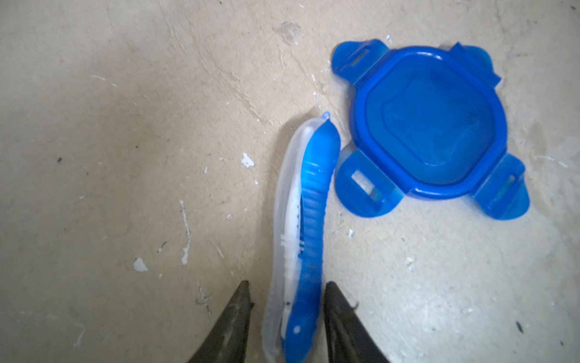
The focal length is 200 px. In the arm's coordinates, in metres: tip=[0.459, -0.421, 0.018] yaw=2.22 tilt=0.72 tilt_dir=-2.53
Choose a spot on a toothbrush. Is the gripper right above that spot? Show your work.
Toothbrush: pixel (310, 204)
Going straight down, the gripper lands at: (288, 294)
Offset right in the picture ≈ 0.010 m
Offset up in the picture ≈ 0.039 m
Picture right, in the arm's axes = (cos(yaw), sin(yaw)) = (cos(2.22), sin(2.22)) = (-0.605, 0.797)
Picture up, in the arm's axes = (-sin(yaw), cos(yaw)) = (-0.797, -0.605)
Move = offset right × picture right + offset up × picture up = 0.010 × (-0.605, 0.797) + 0.039 × (-0.797, -0.605) = (-0.037, -0.016) m
Goal = tip + move = (0.459, -0.421) + (-0.037, -0.016) = (0.422, -0.437) m
Distance to move = √((-0.037)² + (-0.016)²) = 0.040 m
Lined up (within 0.02 m)? 0.040 ≥ 0.02, so no
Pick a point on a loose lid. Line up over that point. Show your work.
Loose lid: pixel (430, 125)
Going straight down, the gripper lands at: (288, 294)
Offset right in the picture ≈ 0.080 m
Offset up in the picture ≈ 0.081 m
Picture right, in the arm's axes = (cos(yaw), sin(yaw)) = (cos(2.22), sin(2.22)) = (-0.605, 0.797)
Picture up, in the arm's axes = (-sin(yaw), cos(yaw)) = (-0.797, -0.605)
Move = offset right × picture right + offset up × picture up = 0.080 × (-0.605, 0.797) + 0.081 × (-0.797, -0.605) = (-0.113, 0.015) m
Goal = tip + move = (0.459, -0.421) + (-0.113, 0.015) = (0.346, -0.406) m
Distance to move = √((-0.113)² + 0.015²) = 0.114 m
Lined up before moving (within 0.02 m)? 0.114 ≥ 0.02, so no
